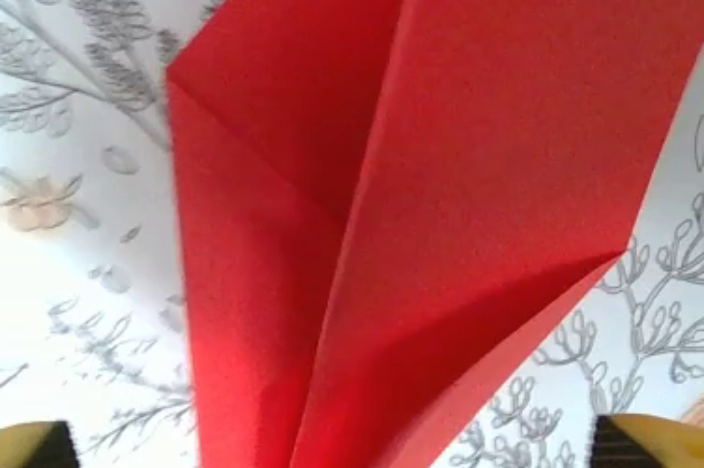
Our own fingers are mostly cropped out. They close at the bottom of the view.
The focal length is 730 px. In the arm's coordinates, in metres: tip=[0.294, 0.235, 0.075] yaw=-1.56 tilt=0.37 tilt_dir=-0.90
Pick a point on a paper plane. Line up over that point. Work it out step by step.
Paper plane: at (444, 137)
Going straight down, the gripper lands at: (249, 295)
Gap right in the image: about 0.035 m
Gap up in the image: about 0.032 m
Image right, in the arm's axes = (cos(yaw), sin(yaw)) = (cos(-1.56), sin(-1.56)) = (0.011, -1.000)
Image up, in the arm's axes = (-sin(yaw), cos(yaw)) = (1.000, 0.011)
Move = gap right * image right + gap up * image up = 0.035 * (0.011, -1.000) + 0.032 * (1.000, 0.011) = (0.032, -0.035) m
Target = tip + move = (0.294, 0.235) + (0.032, -0.035) = (0.326, 0.200) m
Length of the move = sqrt(0.032^2 + (-0.035)^2) = 0.047 m
Lined up before moving (within 0.02 m)? 0.047 >= 0.02, so no
